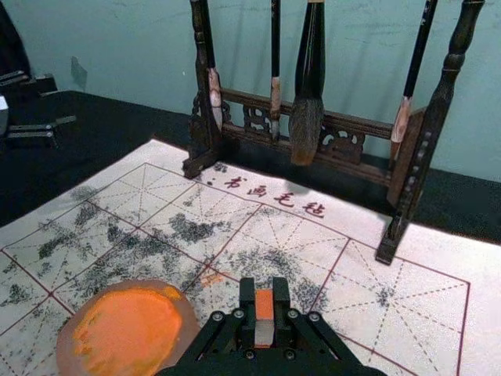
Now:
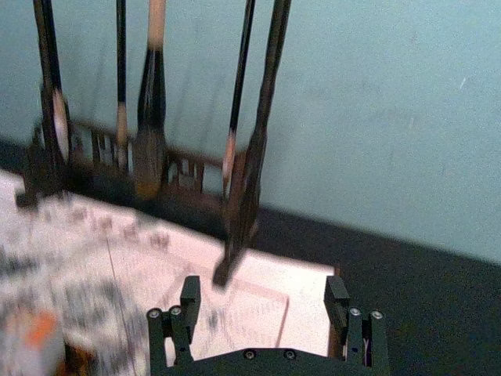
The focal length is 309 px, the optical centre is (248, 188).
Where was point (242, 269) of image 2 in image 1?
[409, 246]
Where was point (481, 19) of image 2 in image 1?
out of view
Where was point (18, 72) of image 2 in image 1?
[169, 51]
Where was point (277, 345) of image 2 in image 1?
[464, 337]
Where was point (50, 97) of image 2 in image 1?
[206, 76]
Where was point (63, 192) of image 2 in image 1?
[219, 161]
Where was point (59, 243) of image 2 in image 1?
[224, 210]
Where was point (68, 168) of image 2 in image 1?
[221, 138]
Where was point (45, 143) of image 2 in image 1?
[201, 117]
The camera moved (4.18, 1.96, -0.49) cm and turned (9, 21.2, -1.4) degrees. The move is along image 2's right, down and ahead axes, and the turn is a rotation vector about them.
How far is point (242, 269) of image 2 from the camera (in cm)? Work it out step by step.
In image 1: (409, 246)
Lens distortion: small
Without the rotation = (409, 246) rotated by (-9, -21.2, 1.4) degrees = (284, 292)
Parallax in x = 284 - 242 = 42 px
Pixels from centre = 284 - 248 = 36 px
Depth = (focal length * move right - pixels from centre * move ahead) / parallax = (309 * 4.18 - 36 * (-0.49)) / 42 = (1291.62 - (-17.64)) / 42 = 1309.26 / 42 = 31.2 cm
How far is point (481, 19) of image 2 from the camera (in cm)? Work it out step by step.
In image 1: out of view, so can't triangulate
Depth ~ 31.2 cm
